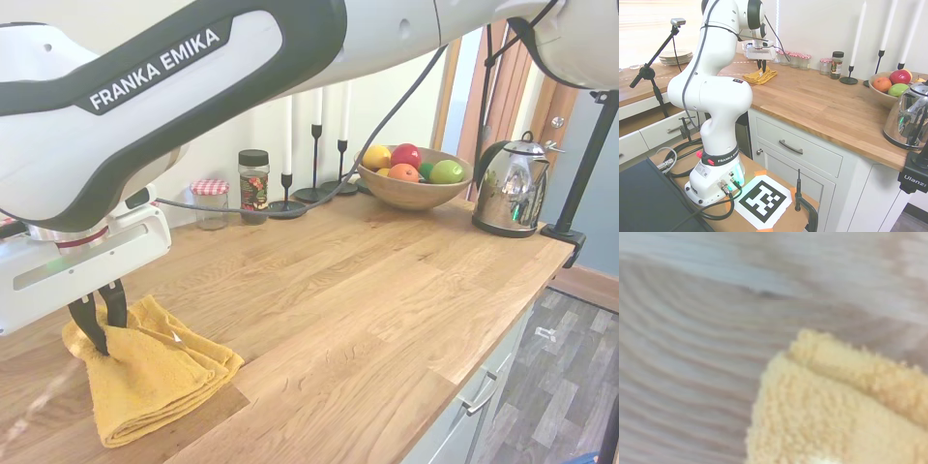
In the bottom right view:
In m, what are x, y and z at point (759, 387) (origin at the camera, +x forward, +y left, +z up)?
(0.157, 0.004, -0.011)

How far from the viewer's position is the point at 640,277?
0.155 m

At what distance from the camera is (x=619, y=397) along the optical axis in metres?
0.153

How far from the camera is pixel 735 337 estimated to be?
157 millimetres

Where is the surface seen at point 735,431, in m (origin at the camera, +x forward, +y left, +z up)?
(0.156, 0.010, -0.022)

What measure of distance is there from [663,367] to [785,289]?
3.9 cm

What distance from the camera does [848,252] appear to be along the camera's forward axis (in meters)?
0.161

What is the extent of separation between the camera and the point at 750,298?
158 millimetres

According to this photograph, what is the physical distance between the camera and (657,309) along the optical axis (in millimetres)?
155

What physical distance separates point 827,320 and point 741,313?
2.3 cm

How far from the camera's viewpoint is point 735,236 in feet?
0.519

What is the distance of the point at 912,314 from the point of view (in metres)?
0.162

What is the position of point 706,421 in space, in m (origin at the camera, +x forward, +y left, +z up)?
(0.155, 0.018, -0.020)

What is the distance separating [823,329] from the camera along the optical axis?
0.159 metres

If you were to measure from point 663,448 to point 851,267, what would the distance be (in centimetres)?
7.0

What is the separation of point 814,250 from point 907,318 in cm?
3.1
